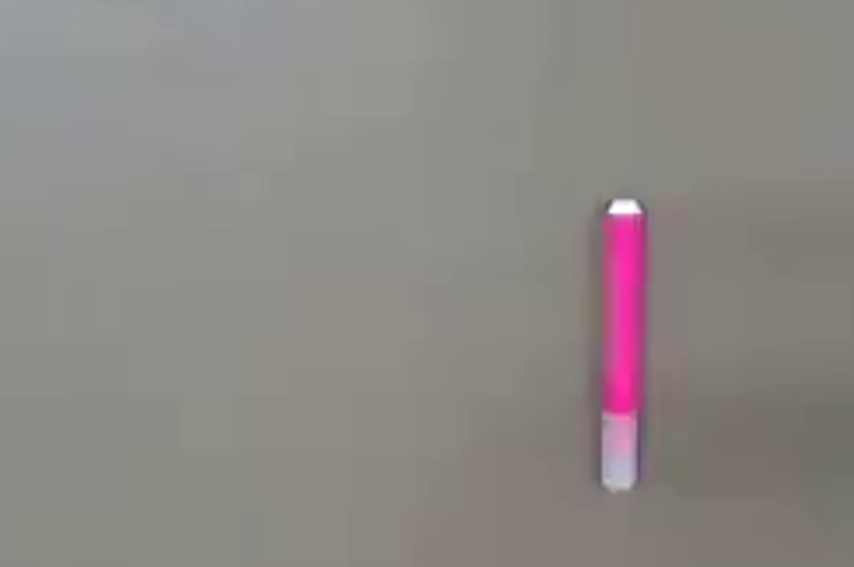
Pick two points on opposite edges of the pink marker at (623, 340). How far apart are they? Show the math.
Physical size ≈ 13.4 cm
Edge pixels: (621, 491), (625, 201)
Size in the image = √((625 - 621)² + (491 - 201)²) = 290 px
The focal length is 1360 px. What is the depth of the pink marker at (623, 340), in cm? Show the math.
Distance = focal length · physical size / size in the image = 1360 · 13.4 / 290 = 62.8 cm
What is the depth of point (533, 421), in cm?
63.0
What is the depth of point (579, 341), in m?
0.626
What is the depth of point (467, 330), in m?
0.625
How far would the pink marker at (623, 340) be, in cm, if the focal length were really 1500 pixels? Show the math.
Distance = focal length · physical size / size in the image = 1500 · 13.4 / 290 = 69.3 cm
